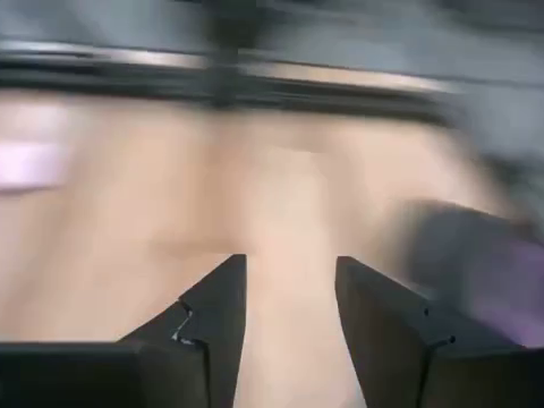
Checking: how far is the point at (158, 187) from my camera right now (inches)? About 16.2 in from the camera.
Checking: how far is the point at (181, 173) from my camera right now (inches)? About 17.1 in from the camera.
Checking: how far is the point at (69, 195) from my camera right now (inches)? About 15.0 in from the camera.
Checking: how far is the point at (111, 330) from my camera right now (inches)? About 11.2 in from the camera.
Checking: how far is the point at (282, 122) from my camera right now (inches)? About 21.7 in from the camera.
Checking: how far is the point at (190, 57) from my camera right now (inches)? About 21.4 in from the camera.
